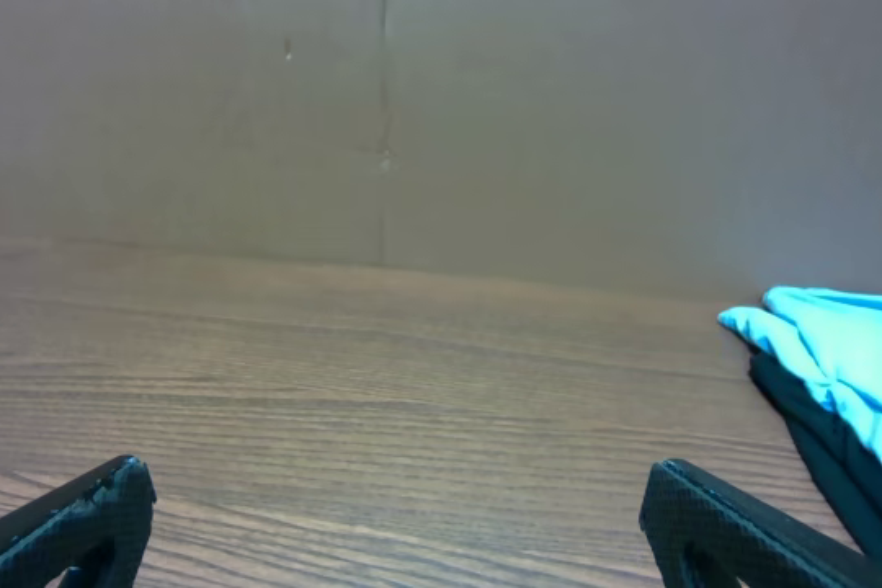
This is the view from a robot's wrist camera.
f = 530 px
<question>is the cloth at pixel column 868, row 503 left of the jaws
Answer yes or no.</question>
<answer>No</answer>
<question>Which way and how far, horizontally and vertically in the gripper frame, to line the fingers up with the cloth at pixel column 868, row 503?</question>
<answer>Right by 29.2 centimetres / down by 18.5 centimetres</answer>
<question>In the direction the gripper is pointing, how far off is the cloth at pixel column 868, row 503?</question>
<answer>Roughly 17.4 centimetres</answer>
